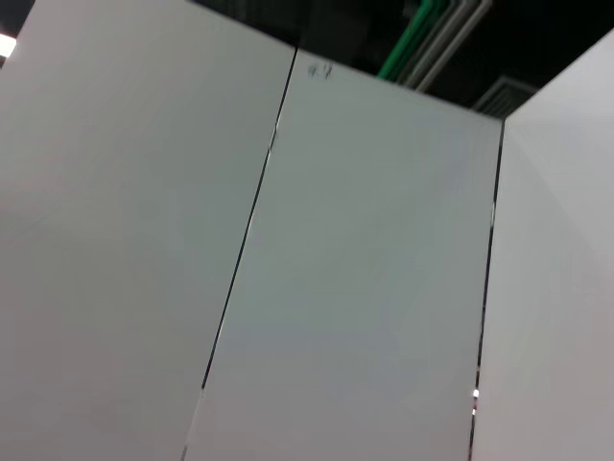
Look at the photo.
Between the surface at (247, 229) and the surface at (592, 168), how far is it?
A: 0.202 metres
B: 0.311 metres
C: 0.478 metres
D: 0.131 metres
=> C: 0.478 metres
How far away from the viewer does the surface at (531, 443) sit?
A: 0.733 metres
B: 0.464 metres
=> A: 0.733 metres
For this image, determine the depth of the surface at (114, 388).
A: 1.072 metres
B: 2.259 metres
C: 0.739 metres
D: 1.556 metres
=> C: 0.739 metres
